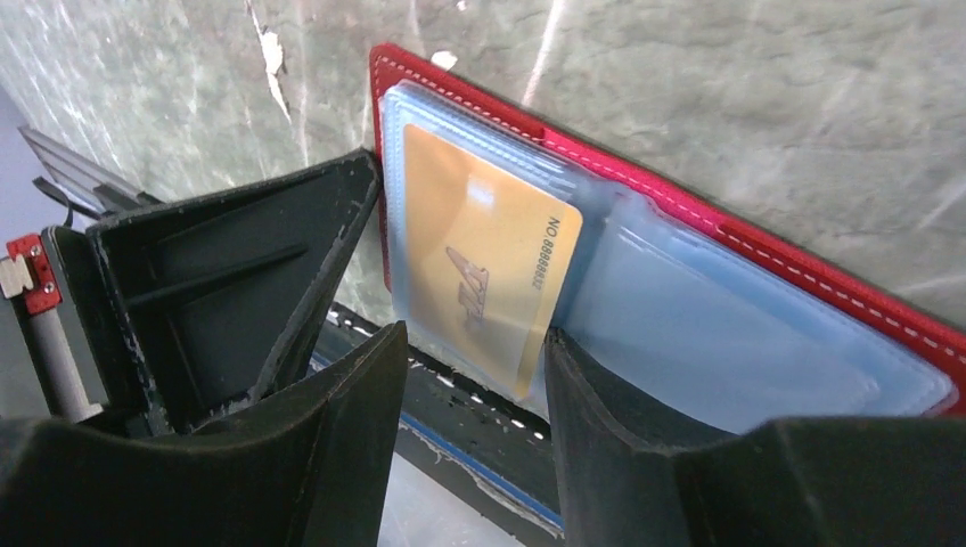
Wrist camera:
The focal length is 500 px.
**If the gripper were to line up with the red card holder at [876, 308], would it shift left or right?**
right

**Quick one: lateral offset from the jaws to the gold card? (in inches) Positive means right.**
0.2

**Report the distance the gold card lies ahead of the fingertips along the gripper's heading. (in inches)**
0.5

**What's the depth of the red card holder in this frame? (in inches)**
3.6

